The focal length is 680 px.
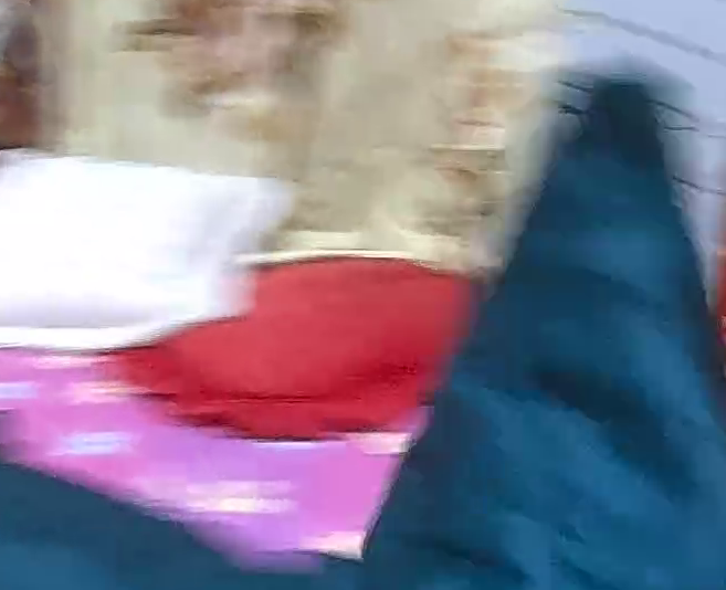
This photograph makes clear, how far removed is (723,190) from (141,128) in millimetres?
949

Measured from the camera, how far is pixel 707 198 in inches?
42.96

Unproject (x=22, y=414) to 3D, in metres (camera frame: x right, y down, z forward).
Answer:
(-0.279, 0.085, 0.503)

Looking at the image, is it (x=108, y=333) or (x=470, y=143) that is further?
(x=470, y=143)

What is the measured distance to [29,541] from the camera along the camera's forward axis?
0.33 meters

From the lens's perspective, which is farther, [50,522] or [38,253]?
[38,253]

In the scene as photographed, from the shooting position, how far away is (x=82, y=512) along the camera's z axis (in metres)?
0.36

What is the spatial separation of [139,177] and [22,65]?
0.902ft

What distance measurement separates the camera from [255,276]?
71.9 centimetres

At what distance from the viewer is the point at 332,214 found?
1003 mm

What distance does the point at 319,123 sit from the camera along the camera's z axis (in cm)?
94.4

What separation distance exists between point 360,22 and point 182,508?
710 millimetres

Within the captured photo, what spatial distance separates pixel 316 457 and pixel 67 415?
207 millimetres

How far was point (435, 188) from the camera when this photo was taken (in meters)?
0.97

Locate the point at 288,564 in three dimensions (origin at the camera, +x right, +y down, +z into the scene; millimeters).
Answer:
(-45, 156, 377)

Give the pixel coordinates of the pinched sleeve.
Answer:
[566,440]

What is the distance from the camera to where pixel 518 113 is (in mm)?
795

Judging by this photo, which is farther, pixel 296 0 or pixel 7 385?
pixel 296 0
